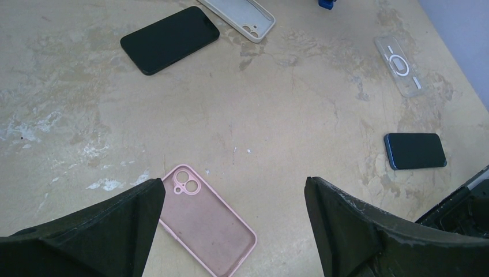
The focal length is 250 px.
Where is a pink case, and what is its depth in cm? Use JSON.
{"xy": [207, 231], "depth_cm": 32.9}
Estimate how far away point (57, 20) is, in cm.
34.8
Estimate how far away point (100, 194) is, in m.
0.303
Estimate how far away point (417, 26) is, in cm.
61.9
